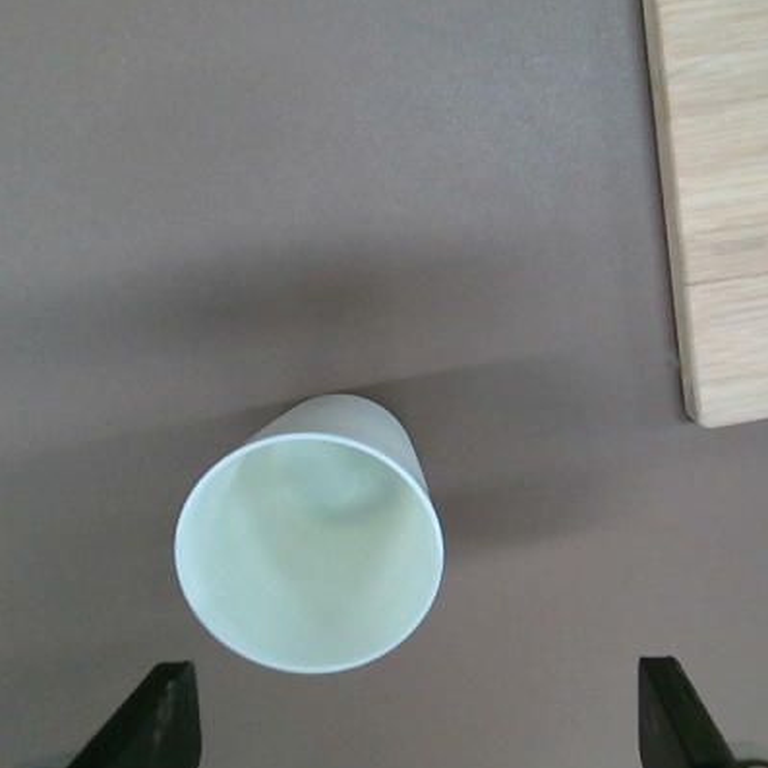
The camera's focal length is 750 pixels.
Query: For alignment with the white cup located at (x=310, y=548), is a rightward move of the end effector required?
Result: No.
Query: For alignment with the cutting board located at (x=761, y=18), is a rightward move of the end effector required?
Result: Yes.
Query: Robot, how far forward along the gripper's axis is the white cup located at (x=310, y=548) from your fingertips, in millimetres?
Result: About 106 millimetres along the axis.
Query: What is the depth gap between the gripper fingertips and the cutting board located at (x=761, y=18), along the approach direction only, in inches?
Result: Looks like 3.9 inches.
